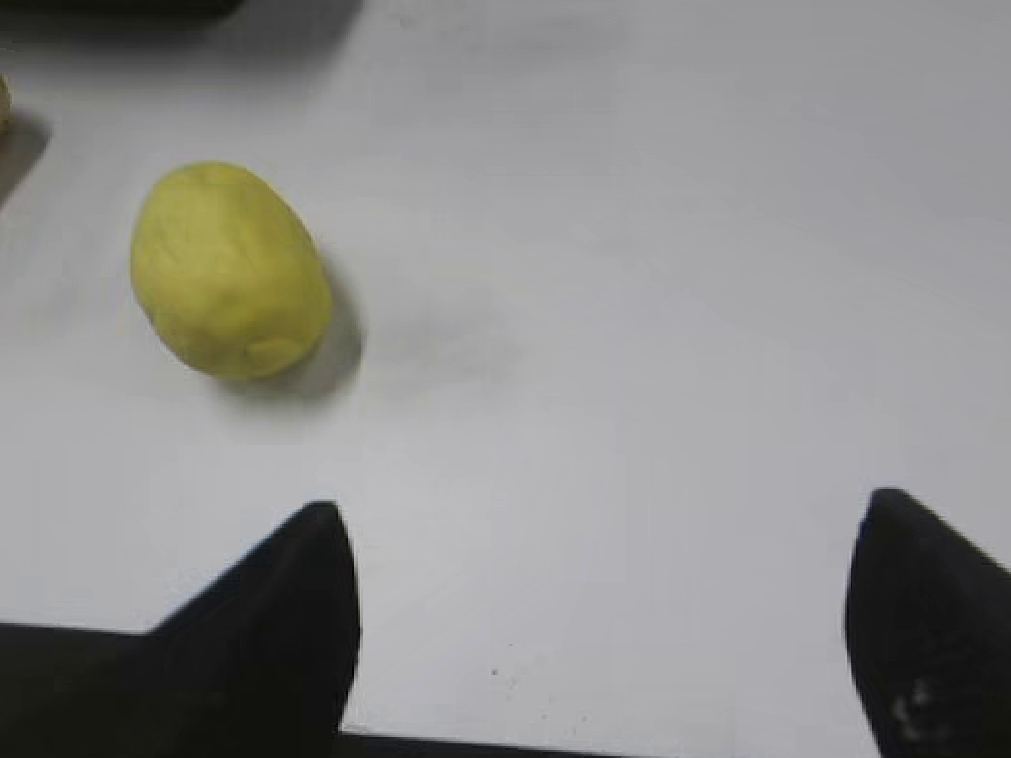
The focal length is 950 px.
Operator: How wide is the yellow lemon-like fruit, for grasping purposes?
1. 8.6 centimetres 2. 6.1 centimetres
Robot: 2
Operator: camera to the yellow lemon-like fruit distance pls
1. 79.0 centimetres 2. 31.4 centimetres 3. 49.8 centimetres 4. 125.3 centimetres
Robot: 2
